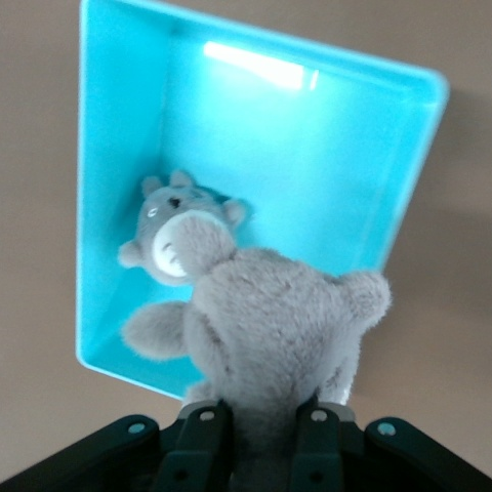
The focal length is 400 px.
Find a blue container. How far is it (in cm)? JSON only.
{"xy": [313, 132], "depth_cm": 35.7}
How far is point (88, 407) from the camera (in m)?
0.557
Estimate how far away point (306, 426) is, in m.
0.113
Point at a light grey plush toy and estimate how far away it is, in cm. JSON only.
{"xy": [272, 328], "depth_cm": 11.7}
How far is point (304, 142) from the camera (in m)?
0.362
